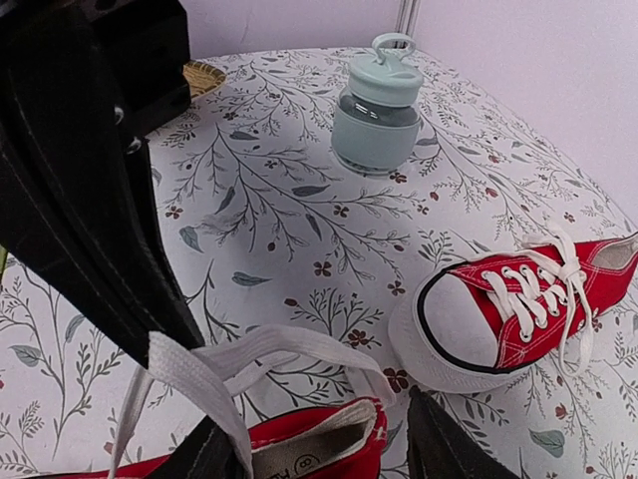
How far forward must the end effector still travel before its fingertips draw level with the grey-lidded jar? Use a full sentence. Along where the gripper points, the separation between its tips and the grey-lidded jar is 9.0 inches.
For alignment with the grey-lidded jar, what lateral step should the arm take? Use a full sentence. In the left-right direction, the grey-lidded jar is displaced from the claw by 1.9 inches right.
